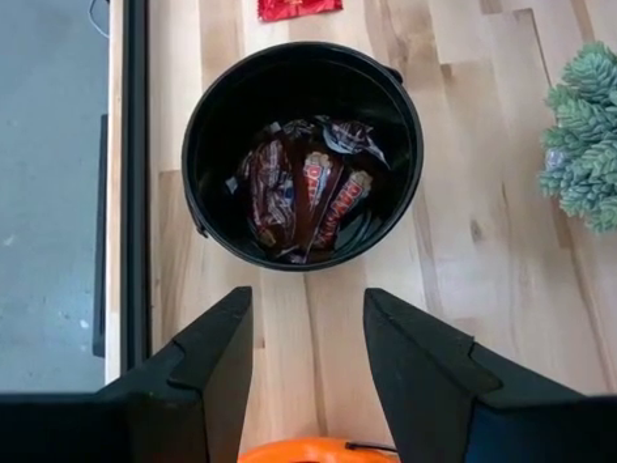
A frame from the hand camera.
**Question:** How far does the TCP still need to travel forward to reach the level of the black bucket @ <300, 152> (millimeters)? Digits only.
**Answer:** 228

